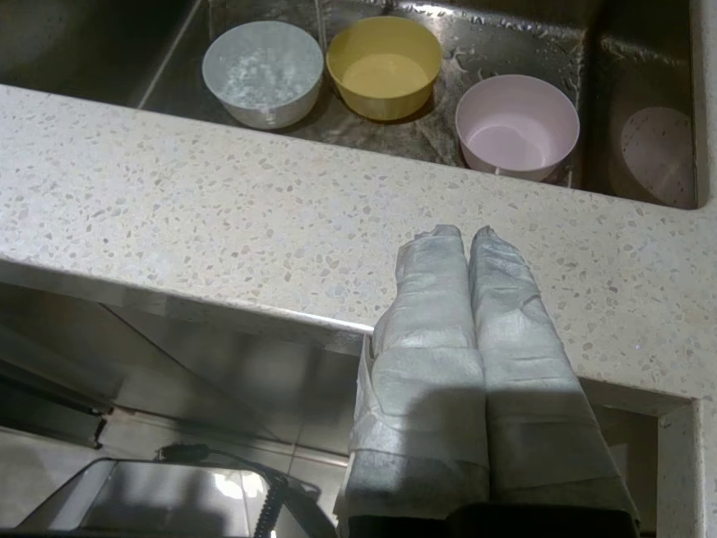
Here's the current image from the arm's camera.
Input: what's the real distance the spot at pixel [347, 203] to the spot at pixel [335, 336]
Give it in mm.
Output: About 68 millimetres.
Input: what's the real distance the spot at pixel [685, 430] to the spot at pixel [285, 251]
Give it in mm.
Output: About 202 millimetres.
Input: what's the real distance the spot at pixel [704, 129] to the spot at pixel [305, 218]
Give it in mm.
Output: About 234 millimetres.
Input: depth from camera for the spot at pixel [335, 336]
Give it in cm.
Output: 25.7 centimetres.
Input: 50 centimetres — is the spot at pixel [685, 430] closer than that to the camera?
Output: yes
